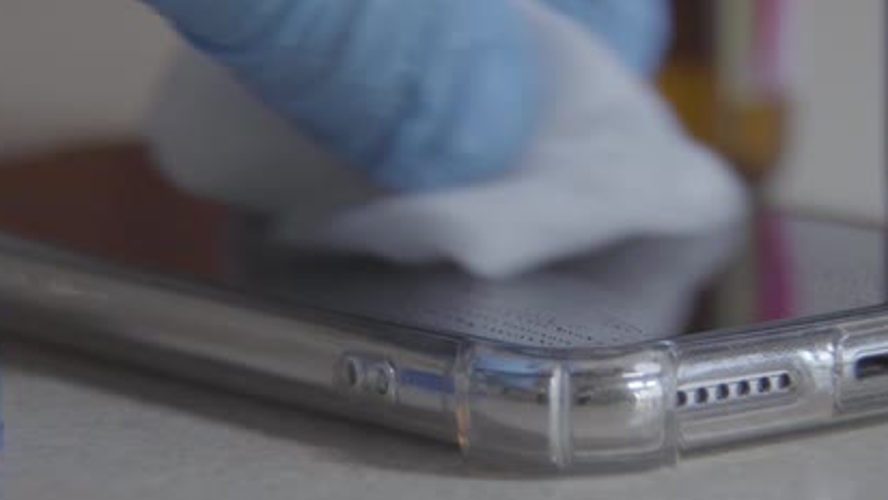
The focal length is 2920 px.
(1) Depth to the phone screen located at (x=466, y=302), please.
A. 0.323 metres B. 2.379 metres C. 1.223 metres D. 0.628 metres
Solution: A
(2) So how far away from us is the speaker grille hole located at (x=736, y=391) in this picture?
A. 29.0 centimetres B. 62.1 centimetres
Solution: A
